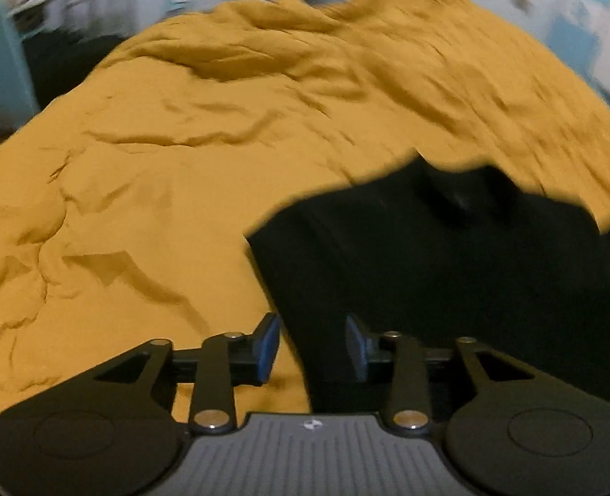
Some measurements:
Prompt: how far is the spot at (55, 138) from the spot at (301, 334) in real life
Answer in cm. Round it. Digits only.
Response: 42

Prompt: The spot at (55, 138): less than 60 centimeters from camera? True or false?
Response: true

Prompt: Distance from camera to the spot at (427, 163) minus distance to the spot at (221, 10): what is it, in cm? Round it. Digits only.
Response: -39

